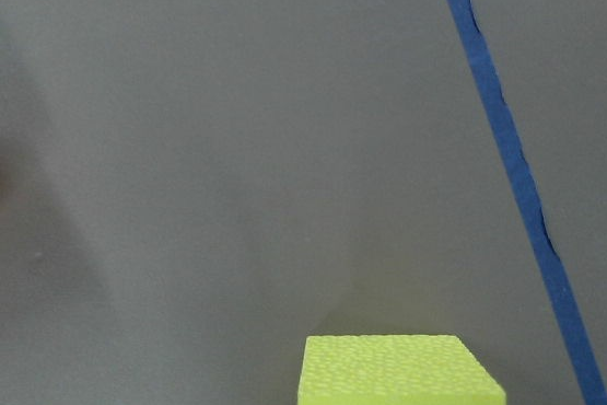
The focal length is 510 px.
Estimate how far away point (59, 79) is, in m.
0.211
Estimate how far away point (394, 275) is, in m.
0.212
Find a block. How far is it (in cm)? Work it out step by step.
Position in the image: (355, 375)
Edge pixels: (301, 375), (489, 375)
Size in the image = 489 - 301 = 188 px
Actual size: about 5.6 cm
Depth = focal length * actual size / size in the image = 510 * 5.6 / 188 = 15.2 cm
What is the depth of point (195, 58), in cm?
21.4
